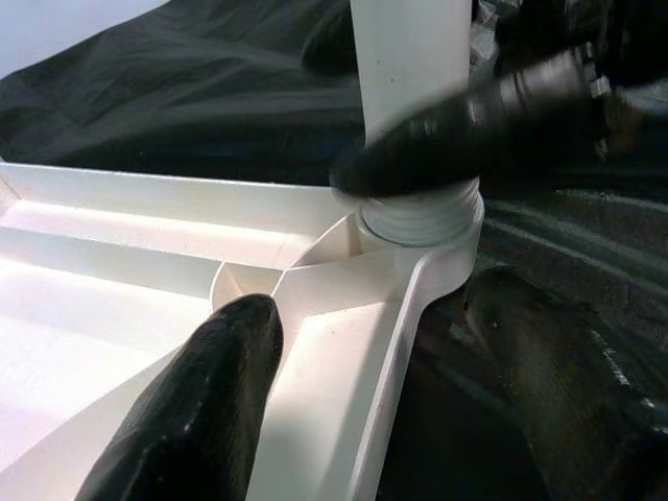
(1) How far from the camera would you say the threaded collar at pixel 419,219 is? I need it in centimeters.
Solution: Close to 15.5cm.
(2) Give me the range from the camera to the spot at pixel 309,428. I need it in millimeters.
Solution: Estimated at 161mm.
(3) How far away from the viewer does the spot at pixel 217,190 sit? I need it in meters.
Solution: Its depth is about 0.226m.
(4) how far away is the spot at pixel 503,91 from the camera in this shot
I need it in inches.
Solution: 4.5in.
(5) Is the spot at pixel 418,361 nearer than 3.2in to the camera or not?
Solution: no
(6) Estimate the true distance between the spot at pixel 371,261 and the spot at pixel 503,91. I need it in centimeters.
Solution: I'd say 8.0cm.
